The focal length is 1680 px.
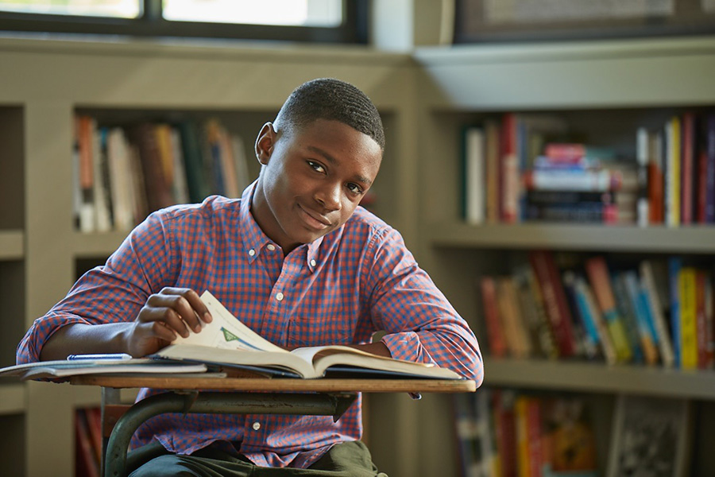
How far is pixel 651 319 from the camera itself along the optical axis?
4.86 m

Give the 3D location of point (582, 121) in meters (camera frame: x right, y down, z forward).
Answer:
(0.71, -0.37, 5.32)

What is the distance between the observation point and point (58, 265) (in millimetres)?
4366

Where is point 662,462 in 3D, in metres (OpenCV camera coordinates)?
(0.89, 0.66, 4.92)

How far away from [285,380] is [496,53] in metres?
2.91

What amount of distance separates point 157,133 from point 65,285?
0.54 meters

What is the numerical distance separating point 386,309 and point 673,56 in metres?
2.02

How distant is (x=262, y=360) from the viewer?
215 centimetres

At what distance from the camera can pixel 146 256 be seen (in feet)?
9.14

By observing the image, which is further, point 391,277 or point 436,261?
point 436,261

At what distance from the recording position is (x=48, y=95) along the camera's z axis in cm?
428

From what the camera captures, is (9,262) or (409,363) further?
(9,262)

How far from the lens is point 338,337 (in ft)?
9.42

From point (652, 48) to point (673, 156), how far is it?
0.34 meters

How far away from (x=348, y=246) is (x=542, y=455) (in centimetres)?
241

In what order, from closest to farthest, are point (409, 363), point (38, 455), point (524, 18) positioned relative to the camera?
point (409, 363) < point (38, 455) < point (524, 18)

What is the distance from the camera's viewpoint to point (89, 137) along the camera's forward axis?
4.51 meters

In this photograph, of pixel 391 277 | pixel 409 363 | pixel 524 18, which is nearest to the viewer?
pixel 409 363

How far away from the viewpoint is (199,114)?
16.5ft

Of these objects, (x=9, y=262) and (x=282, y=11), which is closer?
(x=9, y=262)

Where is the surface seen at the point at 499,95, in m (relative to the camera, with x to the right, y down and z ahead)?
(0.42, -0.42, 4.91)

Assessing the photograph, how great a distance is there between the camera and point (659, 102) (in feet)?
15.1

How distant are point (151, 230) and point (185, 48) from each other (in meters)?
1.80
